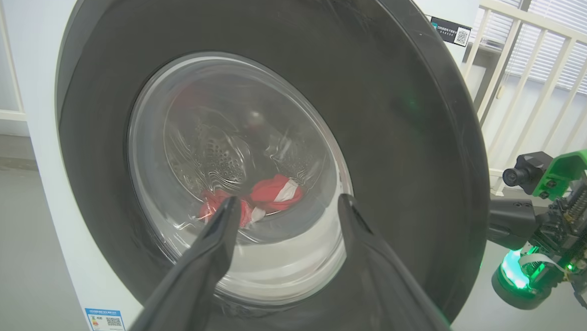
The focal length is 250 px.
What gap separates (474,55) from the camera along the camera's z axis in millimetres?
1117

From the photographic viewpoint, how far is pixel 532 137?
124.9 cm

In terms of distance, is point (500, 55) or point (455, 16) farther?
point (500, 55)

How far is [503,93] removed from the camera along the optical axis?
1.166m

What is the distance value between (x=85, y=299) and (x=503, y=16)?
1.728m

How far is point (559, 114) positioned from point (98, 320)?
2.032 metres

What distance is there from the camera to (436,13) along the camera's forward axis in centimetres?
30.4

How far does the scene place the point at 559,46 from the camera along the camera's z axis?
1.029 m

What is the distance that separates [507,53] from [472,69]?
0.512 feet

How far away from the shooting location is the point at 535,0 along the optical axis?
100.5 centimetres

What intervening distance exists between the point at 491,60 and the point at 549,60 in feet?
0.918

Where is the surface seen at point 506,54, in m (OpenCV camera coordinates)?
(1.021, -0.528, 1.068)

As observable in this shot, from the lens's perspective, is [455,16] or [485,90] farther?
[485,90]

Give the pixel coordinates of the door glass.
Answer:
(272, 189)

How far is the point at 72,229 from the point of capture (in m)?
0.368

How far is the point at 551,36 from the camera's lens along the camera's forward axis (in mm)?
1011

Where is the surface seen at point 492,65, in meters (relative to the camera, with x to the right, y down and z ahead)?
(0.992, -0.497, 1.123)

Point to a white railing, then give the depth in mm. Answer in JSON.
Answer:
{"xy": [537, 50], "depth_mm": 1049}
